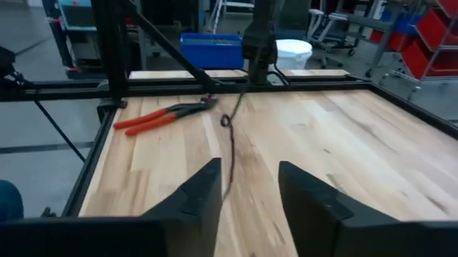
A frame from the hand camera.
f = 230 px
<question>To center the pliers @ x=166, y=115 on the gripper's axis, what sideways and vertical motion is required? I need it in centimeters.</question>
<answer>15.0 cm left and 9.2 cm down</answer>
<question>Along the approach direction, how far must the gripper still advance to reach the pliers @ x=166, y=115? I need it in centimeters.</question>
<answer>38.8 cm</answer>
